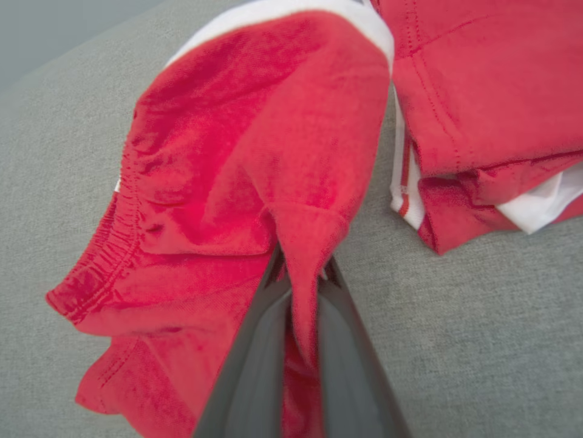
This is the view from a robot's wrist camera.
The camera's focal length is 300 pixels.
Input: Is the surface at x=494, y=96 nearer the camera than the surface at x=385, y=219, or is it the reverse?
Output: The surface at x=494, y=96
Input: What's the distance to the surface at x=528, y=392 from the camera position in centimetres?
Output: 11.8 centimetres
Input: How far does the camera sit from the surface at x=215, y=149 in centimetres?
Output: 12.6 centimetres
Input: Distance between the surface at x=575, y=61 and the surface at x=455, y=148 please
In centimetres, please.
Output: 6.9 centimetres
Input: Estimate the camera's range to the surface at x=575, y=61. In centimetres, please.
Output: 11.9 centimetres
Input: Hey, which is nearer the camera, the surface at x=62, y=261 or the surface at x=455, y=148?
Output: The surface at x=455, y=148
